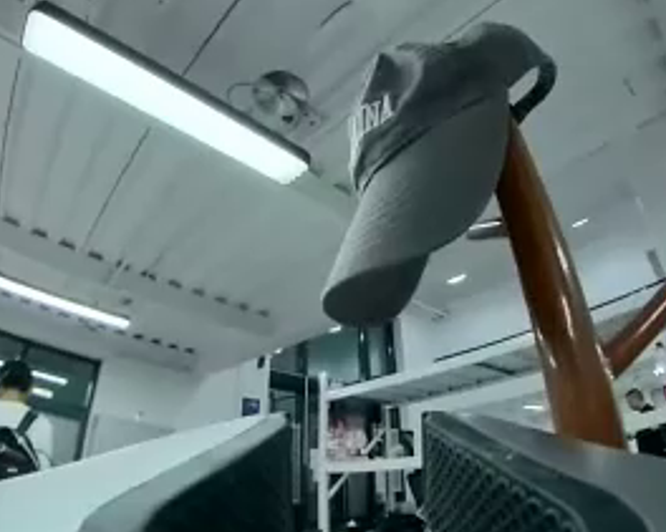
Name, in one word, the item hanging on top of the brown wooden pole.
Cap

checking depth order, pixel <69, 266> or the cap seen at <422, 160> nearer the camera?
The cap seen at <422, 160>.

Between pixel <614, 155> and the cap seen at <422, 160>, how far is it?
8 ft.

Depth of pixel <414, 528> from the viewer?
6 ft.

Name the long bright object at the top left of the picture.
Fluorescent ceiling light

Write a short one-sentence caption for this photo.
A gray cap hangs on a brown wooden pole in a bright white room, seen from above a gripper's jaws.

